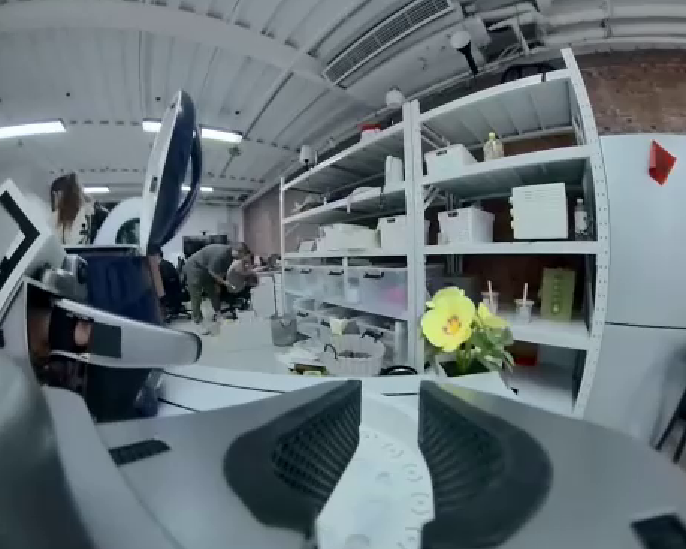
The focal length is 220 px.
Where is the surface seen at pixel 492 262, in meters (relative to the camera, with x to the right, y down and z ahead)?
(1.082, -0.087, 1.416)

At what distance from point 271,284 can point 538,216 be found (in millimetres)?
3253

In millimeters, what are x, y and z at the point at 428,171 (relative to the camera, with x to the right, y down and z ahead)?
(485, -614, 1191)

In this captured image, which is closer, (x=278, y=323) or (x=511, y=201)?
(x=511, y=201)

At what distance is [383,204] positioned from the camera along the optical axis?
1.771 meters

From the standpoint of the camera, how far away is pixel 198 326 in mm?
3073

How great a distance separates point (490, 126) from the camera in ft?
3.591

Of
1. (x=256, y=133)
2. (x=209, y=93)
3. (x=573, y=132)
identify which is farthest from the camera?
(x=256, y=133)

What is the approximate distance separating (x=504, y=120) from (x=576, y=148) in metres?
0.628

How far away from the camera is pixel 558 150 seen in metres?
0.610

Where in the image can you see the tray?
[374, 509]

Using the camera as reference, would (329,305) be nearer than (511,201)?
No

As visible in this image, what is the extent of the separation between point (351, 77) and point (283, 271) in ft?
7.039

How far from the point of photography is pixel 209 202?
17.970 feet

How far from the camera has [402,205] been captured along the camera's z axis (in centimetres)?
184.5

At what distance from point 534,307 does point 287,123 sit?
3.491 m

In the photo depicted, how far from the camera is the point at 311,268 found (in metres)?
2.067

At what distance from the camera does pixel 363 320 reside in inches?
67.92
